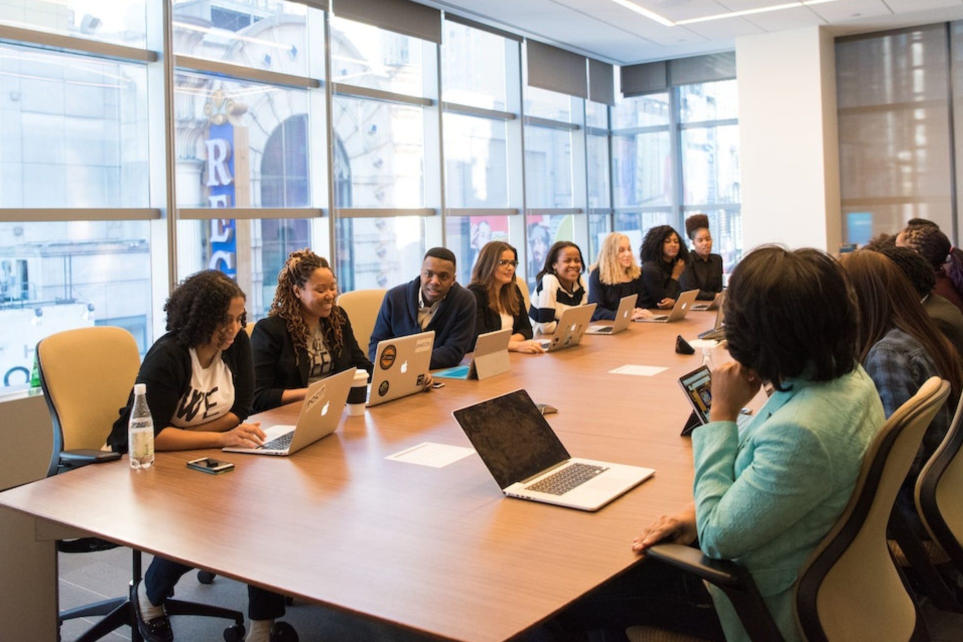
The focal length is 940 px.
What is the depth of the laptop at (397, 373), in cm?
338.5
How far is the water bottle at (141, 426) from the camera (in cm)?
251.0
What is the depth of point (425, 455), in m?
2.598
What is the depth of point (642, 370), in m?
3.988
